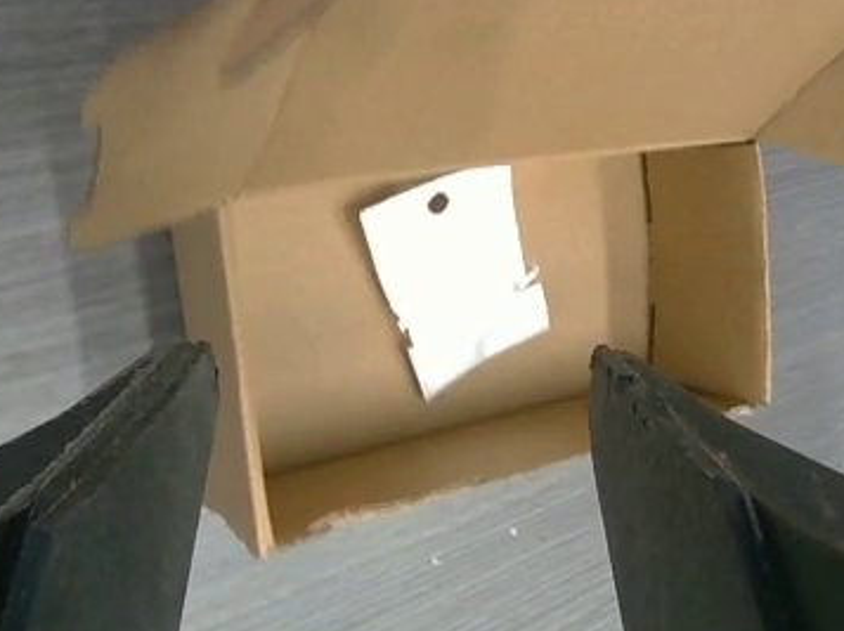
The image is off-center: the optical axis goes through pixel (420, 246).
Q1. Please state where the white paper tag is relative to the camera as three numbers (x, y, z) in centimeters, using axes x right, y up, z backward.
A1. (1.3, -1.4, -30.2)

